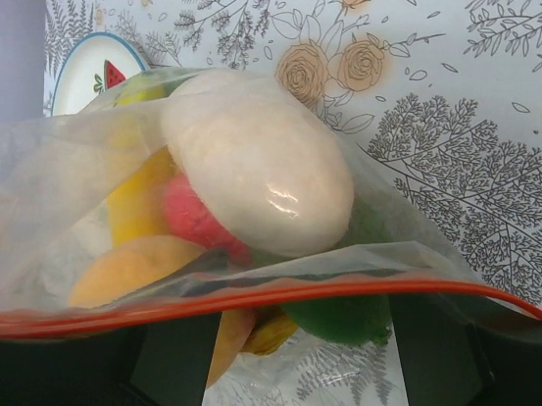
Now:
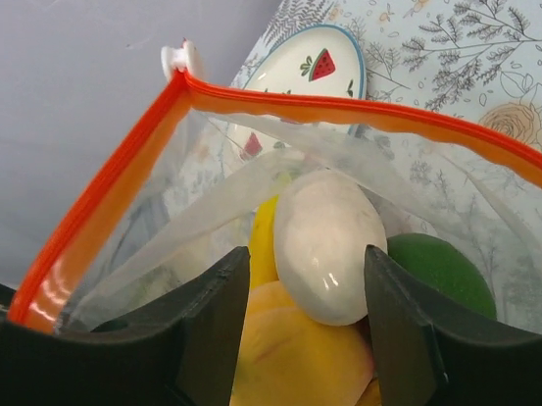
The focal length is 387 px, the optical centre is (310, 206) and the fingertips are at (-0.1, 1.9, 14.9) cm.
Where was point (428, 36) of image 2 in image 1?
[193, 5]
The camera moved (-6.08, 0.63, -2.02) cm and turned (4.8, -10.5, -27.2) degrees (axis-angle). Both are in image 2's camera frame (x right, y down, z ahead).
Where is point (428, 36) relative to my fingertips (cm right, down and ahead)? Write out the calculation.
Match in image 1: (193, 5)
Lens distortion: small
With the camera's turn undone = (193, 5) rotated by (-4.8, 10.5, 27.2) degrees = (358, 33)
Disparity in x = 358 - 428 = -70 px
Pixels from centre = 358 - 310 = 48 px
Depth = (focal length * move right - pixels from centre * move ahead) / disparity = (387 * (-6.08) - 48 * (-2.02)) / (-70) = (-2352.96 - (-96.96)) / (-70) = -2256 / (-70) = 32.2 cm
Right of the camera ~ 10.0 cm
Down from the camera ~ -14.2 cm
Offset = (right, down, depth) - fingertips = (10.0, -14.2, 32.2) - (-0.1, 1.9, 14.9) = (10.1, -16.1, 17.3) cm
Between the fingers? no
